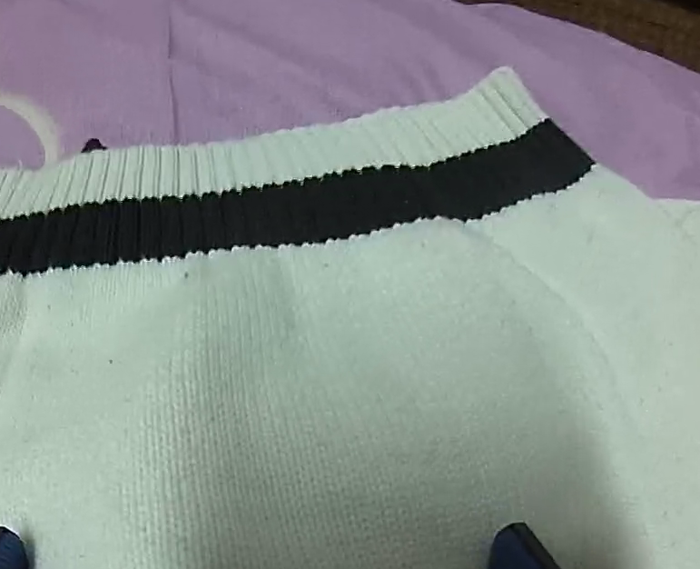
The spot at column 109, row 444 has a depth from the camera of 10.6 cm.
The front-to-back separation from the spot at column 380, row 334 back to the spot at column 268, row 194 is 3.1 cm.
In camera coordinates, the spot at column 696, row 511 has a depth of 11.6 cm.
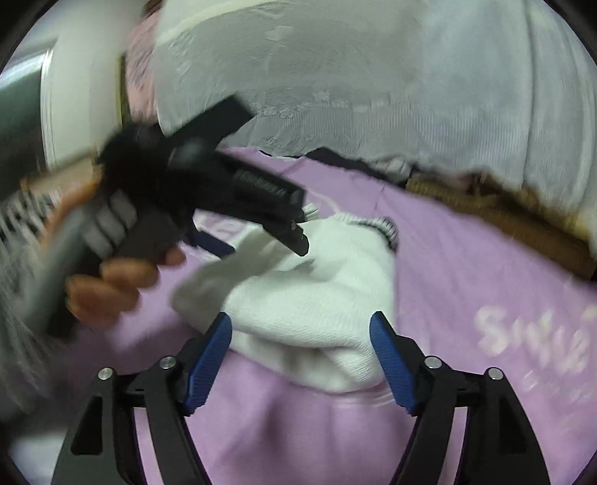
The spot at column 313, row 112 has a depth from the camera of 60.6 cm.
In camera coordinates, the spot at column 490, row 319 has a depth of 19.0 cm.
